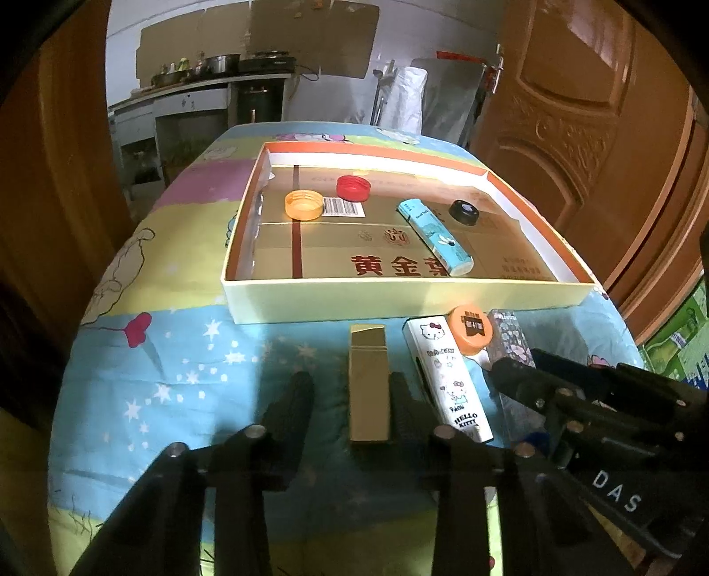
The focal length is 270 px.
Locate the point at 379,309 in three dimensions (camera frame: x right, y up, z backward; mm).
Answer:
(15, 0, -148)

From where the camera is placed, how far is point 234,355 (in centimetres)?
12.8

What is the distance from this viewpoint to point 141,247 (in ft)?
0.542

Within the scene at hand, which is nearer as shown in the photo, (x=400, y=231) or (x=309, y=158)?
(x=400, y=231)

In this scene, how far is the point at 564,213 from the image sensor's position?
51.6cm

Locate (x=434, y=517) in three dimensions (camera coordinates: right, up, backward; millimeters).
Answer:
(37, -93, -91)

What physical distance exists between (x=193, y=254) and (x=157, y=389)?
0.333 ft

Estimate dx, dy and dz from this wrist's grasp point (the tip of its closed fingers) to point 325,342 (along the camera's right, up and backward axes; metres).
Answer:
(-0.014, 0.018, -0.011)

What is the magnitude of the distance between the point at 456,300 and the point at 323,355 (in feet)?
0.274

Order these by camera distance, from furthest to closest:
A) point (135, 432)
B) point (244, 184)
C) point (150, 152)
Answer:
point (150, 152)
point (244, 184)
point (135, 432)

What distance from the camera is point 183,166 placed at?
52.85 inches

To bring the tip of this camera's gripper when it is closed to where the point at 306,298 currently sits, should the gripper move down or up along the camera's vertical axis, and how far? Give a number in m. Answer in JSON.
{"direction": "up", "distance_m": 0.040}

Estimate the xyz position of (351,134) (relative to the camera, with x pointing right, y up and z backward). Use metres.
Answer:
(0.000, 0.321, -0.425)

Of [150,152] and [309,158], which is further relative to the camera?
[150,152]

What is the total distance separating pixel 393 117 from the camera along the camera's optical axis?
3.806 ft

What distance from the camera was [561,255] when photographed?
0.717ft

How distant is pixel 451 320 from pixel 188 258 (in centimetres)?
17.9

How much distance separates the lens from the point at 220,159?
0.295 m

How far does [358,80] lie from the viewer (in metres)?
1.446

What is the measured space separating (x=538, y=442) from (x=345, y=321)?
0.126m

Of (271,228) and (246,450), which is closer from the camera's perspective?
(246,450)

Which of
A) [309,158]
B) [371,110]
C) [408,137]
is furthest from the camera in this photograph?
[371,110]

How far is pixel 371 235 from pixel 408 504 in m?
0.178

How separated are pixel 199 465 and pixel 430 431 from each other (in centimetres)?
7.4

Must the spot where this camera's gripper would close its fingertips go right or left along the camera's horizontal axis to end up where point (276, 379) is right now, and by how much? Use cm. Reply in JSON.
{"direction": "left", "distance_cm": 3.5}

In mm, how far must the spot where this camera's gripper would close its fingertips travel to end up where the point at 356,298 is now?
41

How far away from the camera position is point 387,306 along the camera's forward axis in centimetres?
14.7
